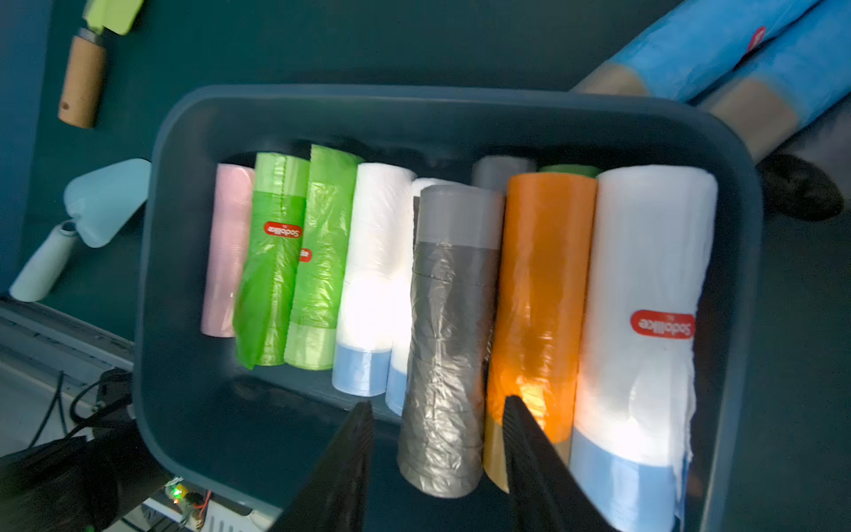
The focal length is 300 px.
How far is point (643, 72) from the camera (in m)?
0.171
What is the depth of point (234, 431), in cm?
23.3
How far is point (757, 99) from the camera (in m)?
0.162
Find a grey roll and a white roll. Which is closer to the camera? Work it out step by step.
Grey roll: at (459, 226), depth ≈ 15.3 cm
White roll: at (382, 209), depth ≈ 20.2 cm
Comparison: 15.3 < 20.2
Closer: grey roll
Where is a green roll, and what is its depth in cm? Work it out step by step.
Position in the image: (282, 172)
Edge pixels: (246, 258), (297, 266)
Size in the image = √((297 − 246)² + (266 − 258)²) = 52 px
Physical size ≈ 3.6 cm
Distance = focal length × physical size / size in the image = 300 × 3.6 / 52 = 20.8 cm
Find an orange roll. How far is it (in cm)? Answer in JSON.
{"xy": [551, 200], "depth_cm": 14.6}
